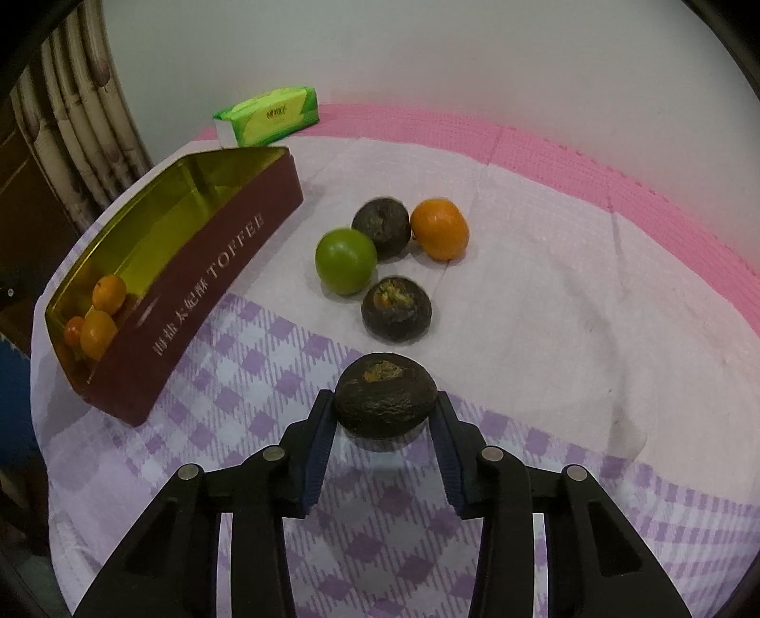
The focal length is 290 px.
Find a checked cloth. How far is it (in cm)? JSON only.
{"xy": [266, 381], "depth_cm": 14.7}
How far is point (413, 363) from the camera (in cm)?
11.8
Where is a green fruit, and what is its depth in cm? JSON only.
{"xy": [346, 261], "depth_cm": 15.3}
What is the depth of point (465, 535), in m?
0.102
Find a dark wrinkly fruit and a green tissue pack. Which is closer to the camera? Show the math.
Dark wrinkly fruit: at (386, 395), depth: about 10.3 cm
Green tissue pack: at (269, 114), depth: about 29.6 cm
Depths: 10.3 < 29.6
Closer: dark wrinkly fruit
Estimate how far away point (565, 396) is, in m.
0.133
